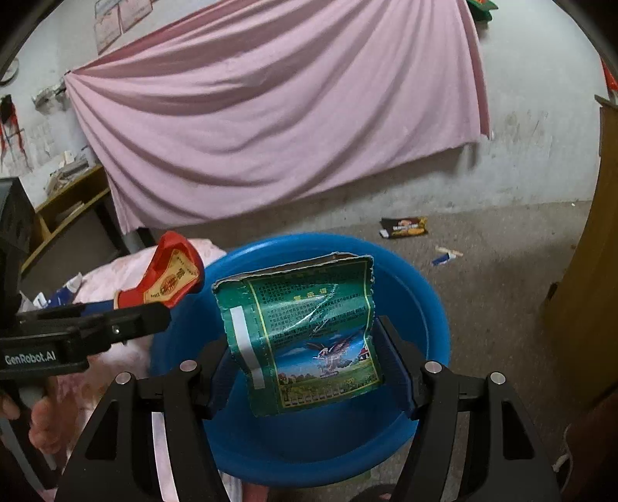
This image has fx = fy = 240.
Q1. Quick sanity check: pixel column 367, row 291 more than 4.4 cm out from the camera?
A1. Yes.

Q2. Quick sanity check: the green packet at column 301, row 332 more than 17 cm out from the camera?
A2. No.

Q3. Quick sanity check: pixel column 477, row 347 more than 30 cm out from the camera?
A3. Yes.

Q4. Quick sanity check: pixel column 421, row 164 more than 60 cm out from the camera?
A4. Yes.

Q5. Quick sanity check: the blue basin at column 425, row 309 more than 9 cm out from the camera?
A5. Yes.

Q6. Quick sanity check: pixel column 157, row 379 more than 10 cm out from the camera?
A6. No.

